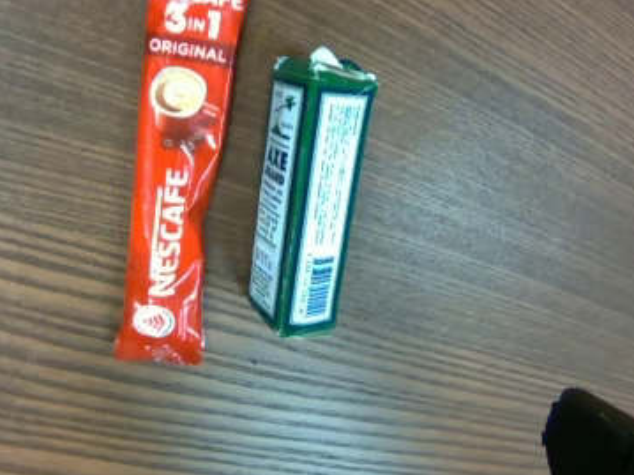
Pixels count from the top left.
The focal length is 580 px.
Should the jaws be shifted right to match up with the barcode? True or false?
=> True.
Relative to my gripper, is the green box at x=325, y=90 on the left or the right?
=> Right.
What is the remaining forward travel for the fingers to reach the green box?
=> 11.1 cm.
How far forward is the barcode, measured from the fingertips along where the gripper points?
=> 10.7 cm.
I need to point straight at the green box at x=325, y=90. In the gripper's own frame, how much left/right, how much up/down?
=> 1.9 cm to the right, 2.9 cm up.
